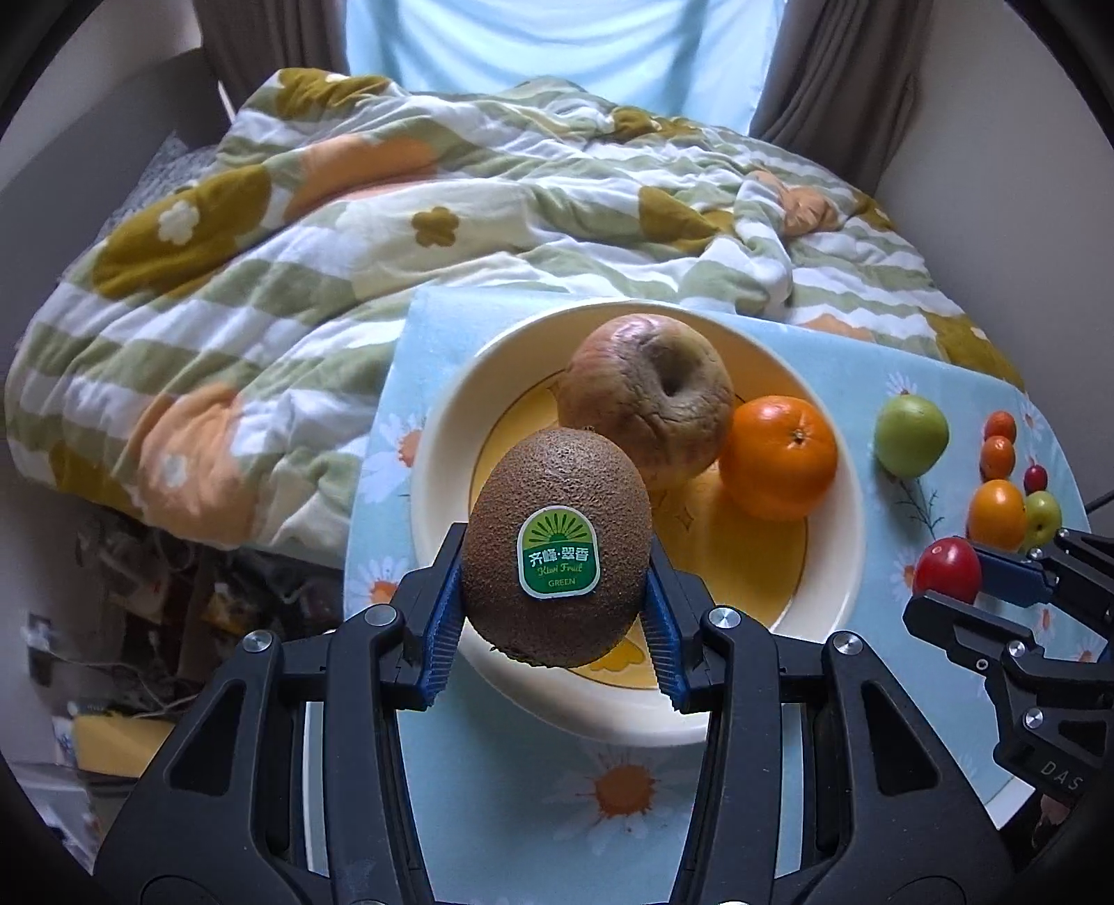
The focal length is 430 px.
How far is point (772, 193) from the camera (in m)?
0.630
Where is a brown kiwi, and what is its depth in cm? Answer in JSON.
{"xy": [557, 549], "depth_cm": 9.1}
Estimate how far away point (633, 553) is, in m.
0.096
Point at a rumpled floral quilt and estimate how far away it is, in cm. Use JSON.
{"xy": [292, 278], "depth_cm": 45.8}
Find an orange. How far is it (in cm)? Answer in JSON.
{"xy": [779, 457], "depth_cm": 15.5}
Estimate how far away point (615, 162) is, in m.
0.744
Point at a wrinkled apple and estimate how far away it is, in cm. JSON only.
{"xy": [647, 392], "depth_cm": 14.4}
